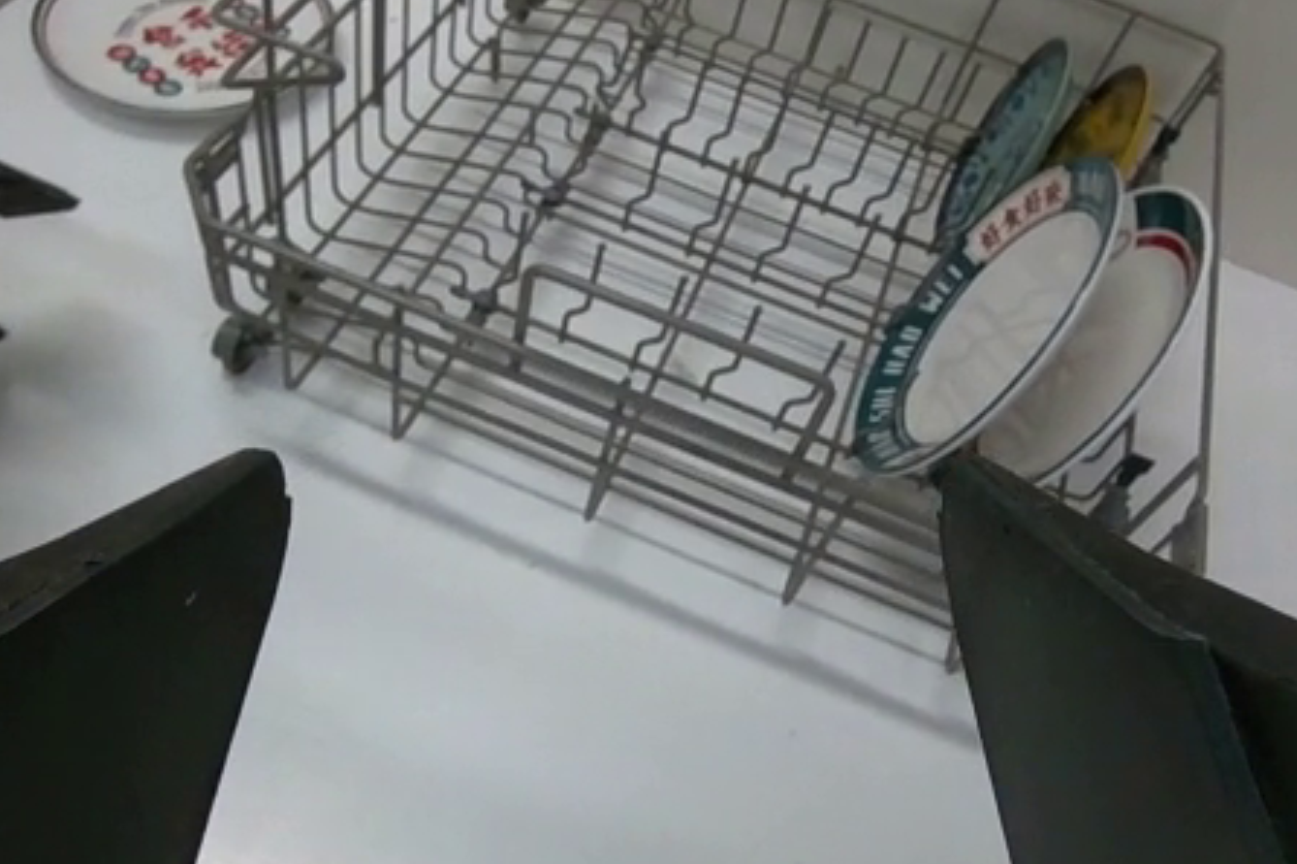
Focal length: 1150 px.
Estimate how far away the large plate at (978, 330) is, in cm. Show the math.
Actual span ≈ 19.7 cm
Opposite edges: (867, 466), (1109, 164)
Span in pixels = √((1109 - 867)² + (466 - 164)²) = 387 px
Depth = focal length · actual span / span in pixels = 1150 · 19.7 / 387 = 58.5 cm
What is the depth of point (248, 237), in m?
0.524
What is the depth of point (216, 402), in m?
0.628
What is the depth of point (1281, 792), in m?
0.068
